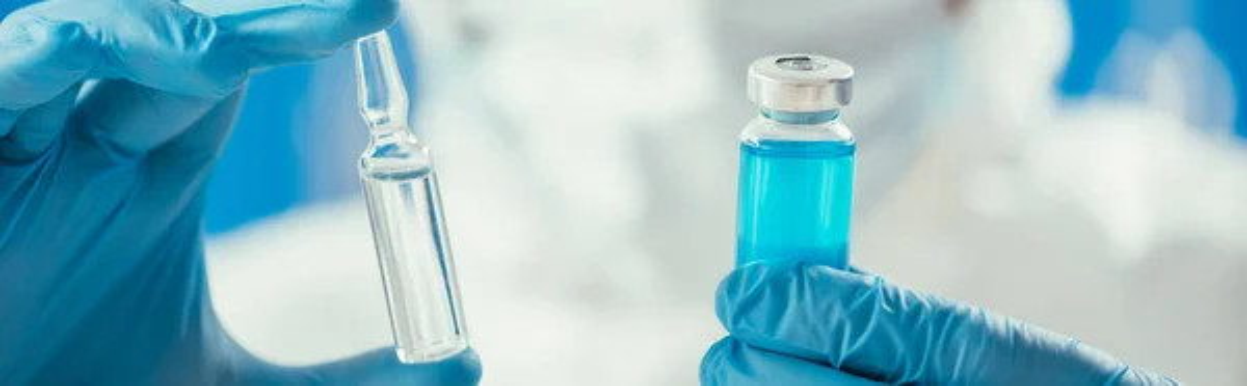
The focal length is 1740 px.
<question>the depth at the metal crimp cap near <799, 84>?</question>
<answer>13 in.</answer>
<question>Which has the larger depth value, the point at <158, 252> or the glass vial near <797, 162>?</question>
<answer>The point at <158, 252>.</answer>
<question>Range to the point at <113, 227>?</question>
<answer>16 in.</answer>
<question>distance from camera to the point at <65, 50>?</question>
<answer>14 in.</answer>
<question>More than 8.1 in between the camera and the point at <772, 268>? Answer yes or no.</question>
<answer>Yes.</answer>
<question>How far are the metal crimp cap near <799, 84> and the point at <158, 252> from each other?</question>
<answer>7 in.</answer>
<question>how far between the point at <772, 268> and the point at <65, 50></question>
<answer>6 in.</answer>
